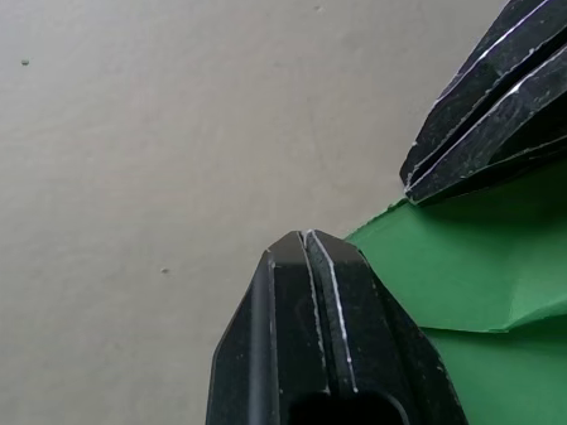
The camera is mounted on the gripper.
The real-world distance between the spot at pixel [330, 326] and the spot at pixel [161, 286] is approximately 4 cm.
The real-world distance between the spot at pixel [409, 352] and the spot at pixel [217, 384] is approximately 3 cm.
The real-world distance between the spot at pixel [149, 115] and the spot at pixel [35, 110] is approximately 3 cm.
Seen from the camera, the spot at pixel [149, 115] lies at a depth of 11 cm.
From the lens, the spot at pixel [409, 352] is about 7 cm away.
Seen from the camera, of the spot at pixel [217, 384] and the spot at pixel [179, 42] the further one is the spot at pixel [179, 42].
